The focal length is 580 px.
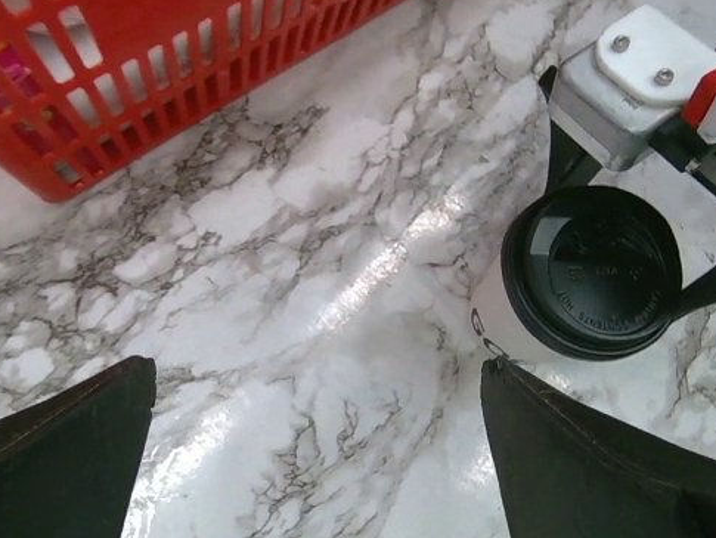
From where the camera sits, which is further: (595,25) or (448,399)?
(595,25)

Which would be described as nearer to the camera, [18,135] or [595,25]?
[18,135]

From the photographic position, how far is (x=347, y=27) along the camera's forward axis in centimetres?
42.4

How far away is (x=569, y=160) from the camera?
0.315m

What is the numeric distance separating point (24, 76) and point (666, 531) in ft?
0.912

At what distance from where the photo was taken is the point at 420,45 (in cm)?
44.9

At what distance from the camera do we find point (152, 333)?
0.351m

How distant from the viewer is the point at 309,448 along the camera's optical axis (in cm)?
34.5

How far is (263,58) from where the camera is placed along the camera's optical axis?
370mm

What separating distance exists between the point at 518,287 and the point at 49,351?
0.893 ft

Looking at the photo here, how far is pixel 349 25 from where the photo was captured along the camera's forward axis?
42.3cm

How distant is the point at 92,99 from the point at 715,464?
0.975ft

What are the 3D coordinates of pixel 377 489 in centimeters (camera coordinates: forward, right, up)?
(34.4, 1.2, -13.4)

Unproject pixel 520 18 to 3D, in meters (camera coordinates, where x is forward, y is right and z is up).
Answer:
(0.472, 0.129, 0.199)

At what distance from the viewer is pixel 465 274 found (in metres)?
0.397

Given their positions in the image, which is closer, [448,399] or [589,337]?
[589,337]

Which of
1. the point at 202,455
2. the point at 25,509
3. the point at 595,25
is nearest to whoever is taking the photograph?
the point at 25,509

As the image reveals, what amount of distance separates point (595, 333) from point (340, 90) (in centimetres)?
25.5

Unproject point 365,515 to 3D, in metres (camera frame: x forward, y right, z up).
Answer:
(0.339, 0.004, -0.147)

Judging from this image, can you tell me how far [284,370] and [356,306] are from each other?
6.2 centimetres

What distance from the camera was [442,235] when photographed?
1.321ft

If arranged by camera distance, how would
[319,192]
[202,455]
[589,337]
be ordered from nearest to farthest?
[589,337] < [202,455] < [319,192]

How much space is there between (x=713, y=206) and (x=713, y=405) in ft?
0.499
